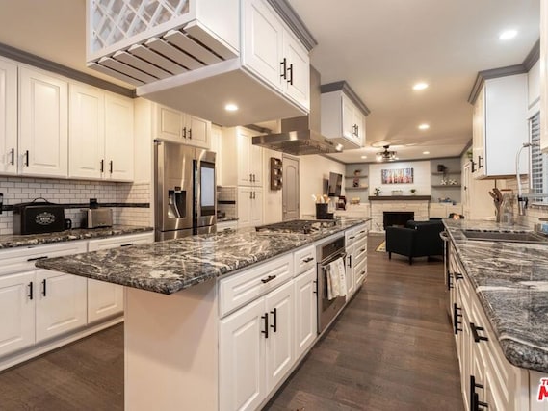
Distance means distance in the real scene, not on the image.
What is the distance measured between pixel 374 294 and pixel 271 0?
332cm

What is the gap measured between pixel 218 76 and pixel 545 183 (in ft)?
9.75

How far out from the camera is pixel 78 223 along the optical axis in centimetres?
320

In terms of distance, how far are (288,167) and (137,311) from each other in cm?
447

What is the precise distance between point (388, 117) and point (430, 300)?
9.52 ft

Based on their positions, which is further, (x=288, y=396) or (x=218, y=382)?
(x=288, y=396)

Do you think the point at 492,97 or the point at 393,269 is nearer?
the point at 492,97

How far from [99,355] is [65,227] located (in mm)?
1365

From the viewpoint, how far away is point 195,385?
133cm

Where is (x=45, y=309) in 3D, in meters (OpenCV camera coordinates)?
(-1.83, 0.84, 2.39)

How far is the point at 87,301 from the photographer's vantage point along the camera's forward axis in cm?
267

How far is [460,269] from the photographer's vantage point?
1753 mm

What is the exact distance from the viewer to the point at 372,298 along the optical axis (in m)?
3.57

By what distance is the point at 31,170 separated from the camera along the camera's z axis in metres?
2.58

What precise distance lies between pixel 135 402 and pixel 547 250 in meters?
2.34

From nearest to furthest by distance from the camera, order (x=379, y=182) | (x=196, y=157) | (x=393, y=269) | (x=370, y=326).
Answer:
(x=370, y=326) < (x=196, y=157) < (x=393, y=269) < (x=379, y=182)

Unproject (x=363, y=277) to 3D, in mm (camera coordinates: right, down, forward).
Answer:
(1170, 942, 3855)

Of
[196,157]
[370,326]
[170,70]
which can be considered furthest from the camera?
[196,157]

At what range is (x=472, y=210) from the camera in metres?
6.53

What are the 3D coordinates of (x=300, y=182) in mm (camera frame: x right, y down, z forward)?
(574, -507, 6485)

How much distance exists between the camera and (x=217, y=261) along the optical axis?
4.58 ft

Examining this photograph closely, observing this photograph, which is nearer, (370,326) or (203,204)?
(370,326)

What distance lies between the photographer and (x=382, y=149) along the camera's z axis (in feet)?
25.3
